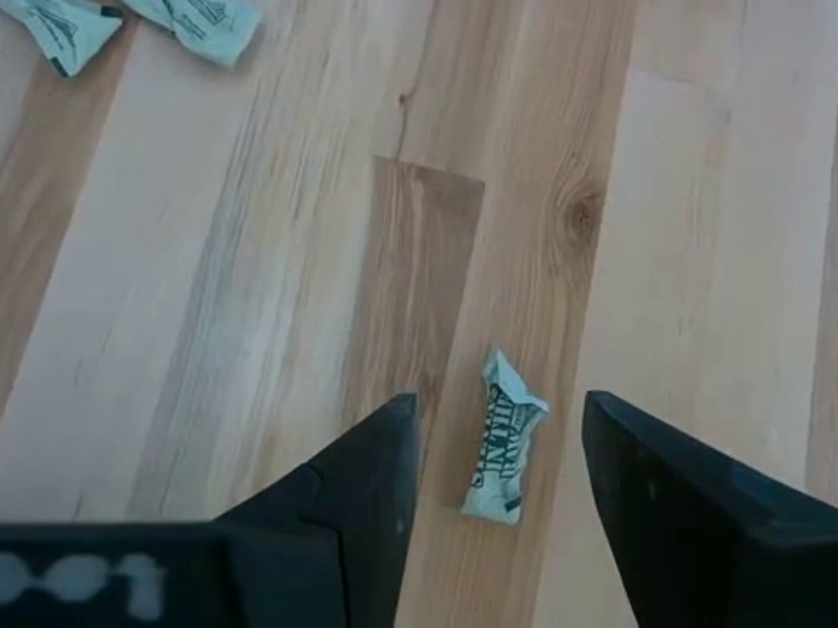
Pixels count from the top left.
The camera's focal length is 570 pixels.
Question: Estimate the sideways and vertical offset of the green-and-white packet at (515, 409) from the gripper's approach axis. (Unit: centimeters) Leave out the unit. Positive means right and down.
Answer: [0.8, 2.8]

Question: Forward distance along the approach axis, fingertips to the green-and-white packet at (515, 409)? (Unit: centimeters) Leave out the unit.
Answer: 5.5

